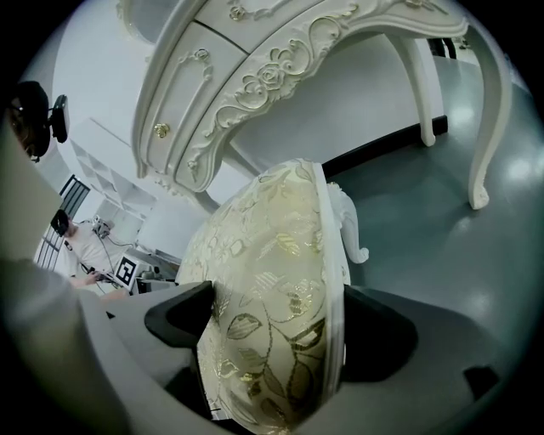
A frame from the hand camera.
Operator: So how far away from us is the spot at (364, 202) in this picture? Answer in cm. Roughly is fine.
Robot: 51 cm
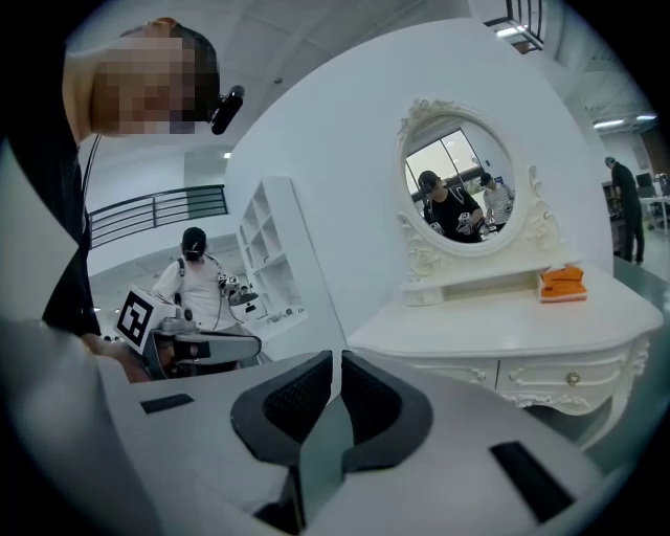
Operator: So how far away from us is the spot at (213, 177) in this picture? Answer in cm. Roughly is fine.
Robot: 304 cm
